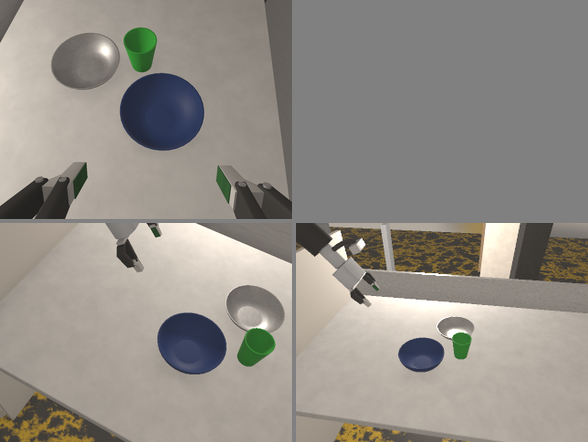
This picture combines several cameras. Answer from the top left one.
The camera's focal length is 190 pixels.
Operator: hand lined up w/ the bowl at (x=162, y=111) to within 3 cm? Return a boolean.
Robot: False
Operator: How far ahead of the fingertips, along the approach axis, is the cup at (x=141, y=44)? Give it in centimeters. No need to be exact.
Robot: The cup at (x=141, y=44): 40 cm.
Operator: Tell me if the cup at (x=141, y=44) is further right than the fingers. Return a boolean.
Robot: False
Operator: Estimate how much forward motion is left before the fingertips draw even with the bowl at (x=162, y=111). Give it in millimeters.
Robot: Around 329 mm to go.
